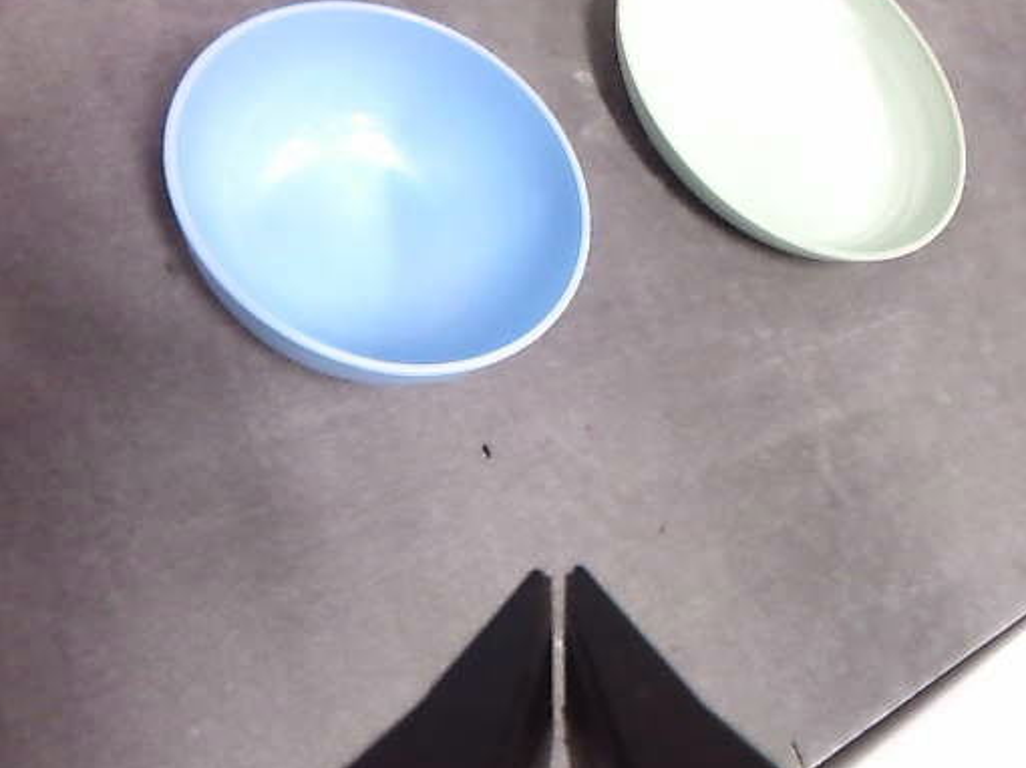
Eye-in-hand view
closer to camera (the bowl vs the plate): The bowl.
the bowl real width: 5.5 inches.
